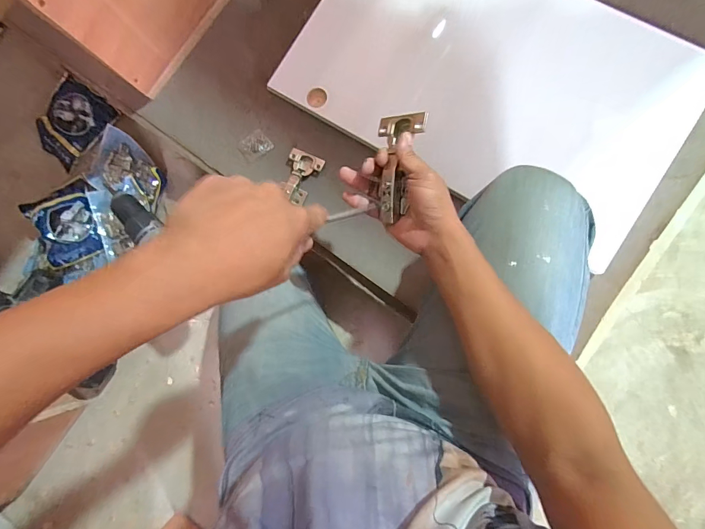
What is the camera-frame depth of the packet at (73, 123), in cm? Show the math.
Edges: (97, 93), (44, 150)
Actual span across the view ≈ 16.1 cm
Span in pixels = √((97 − 44)² + (150 − 93)²) = 78 px
Focal length ≈ 380 px
Depth = focal length × actual span ÷ span in pixels = 380 × 16.1 ÷ 78 = 78.4 cm
